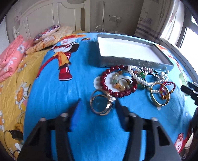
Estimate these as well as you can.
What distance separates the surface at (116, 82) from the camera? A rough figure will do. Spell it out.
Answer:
one hundred fifty millimetres
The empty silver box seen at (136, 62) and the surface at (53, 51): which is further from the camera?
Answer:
the surface at (53, 51)
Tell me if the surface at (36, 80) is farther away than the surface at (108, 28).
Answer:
no
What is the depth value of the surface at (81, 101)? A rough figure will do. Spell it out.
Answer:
one hundred fourteen millimetres
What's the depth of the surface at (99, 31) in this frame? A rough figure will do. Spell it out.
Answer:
eight hundred fifty-three millimetres
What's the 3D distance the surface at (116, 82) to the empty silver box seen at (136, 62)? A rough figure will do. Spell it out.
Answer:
seventy-seven millimetres
